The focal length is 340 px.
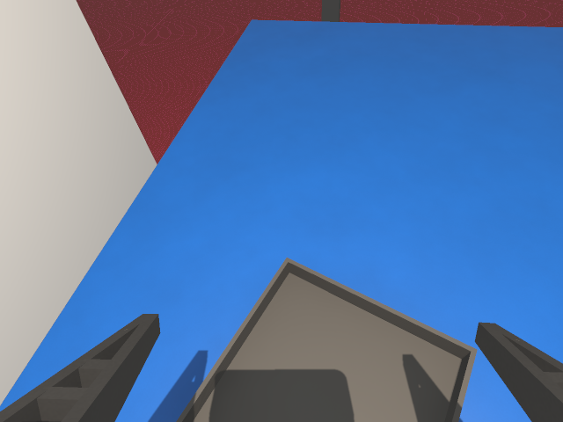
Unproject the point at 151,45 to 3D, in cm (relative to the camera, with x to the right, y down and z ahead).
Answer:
(-70.9, -90.6, 188.5)

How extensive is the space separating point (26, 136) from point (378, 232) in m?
0.56

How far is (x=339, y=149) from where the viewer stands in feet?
1.09

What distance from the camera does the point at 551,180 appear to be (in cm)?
28.8

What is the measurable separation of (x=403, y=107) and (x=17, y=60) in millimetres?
547

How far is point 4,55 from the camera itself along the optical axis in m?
0.49

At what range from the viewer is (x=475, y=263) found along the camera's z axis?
247 millimetres

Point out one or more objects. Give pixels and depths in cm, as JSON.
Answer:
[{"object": "tray", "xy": [332, 360], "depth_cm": 21.0}]

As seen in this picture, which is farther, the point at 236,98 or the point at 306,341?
the point at 236,98

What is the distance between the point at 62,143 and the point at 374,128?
540 mm

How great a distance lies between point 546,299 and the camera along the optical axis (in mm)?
227

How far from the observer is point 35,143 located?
0.55 meters

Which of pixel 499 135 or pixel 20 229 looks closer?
pixel 499 135

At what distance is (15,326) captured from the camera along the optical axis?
1.844ft

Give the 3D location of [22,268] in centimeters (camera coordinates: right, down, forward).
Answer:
(-42.1, 9.4, 56.0)

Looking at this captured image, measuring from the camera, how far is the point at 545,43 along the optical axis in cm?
42.2

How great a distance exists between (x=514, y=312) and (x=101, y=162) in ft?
2.36
